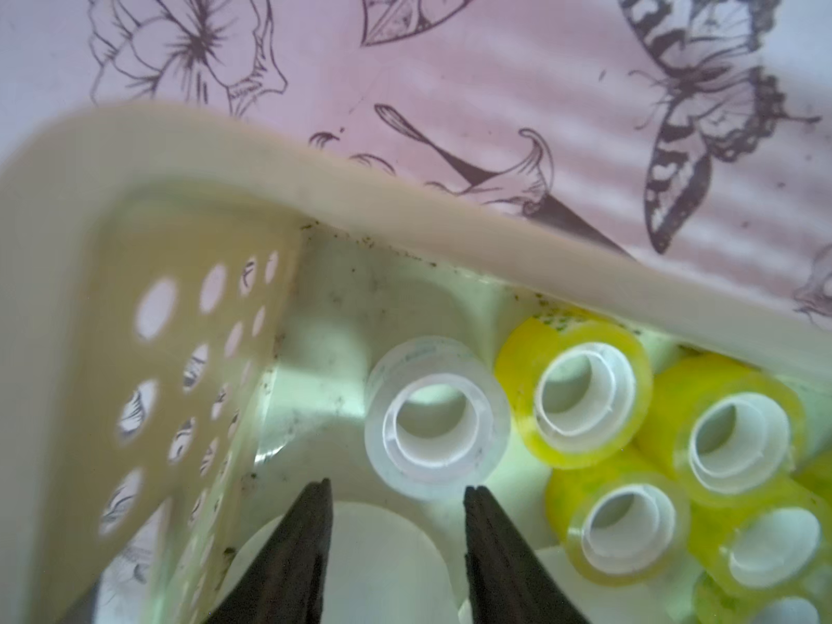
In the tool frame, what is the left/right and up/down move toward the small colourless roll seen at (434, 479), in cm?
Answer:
Go 1.3cm to the right and 2.3cm down.
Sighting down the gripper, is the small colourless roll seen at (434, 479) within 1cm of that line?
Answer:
no
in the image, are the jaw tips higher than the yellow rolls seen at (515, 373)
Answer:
No.
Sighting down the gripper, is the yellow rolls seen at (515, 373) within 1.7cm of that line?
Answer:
no
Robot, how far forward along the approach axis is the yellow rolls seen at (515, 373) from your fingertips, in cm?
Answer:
Estimated 3.2cm.
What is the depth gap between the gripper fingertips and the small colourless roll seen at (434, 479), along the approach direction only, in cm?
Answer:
Still 2.5cm.
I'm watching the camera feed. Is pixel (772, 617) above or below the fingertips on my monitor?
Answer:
Pixel (772, 617) appears below the fingertips in the camera image.
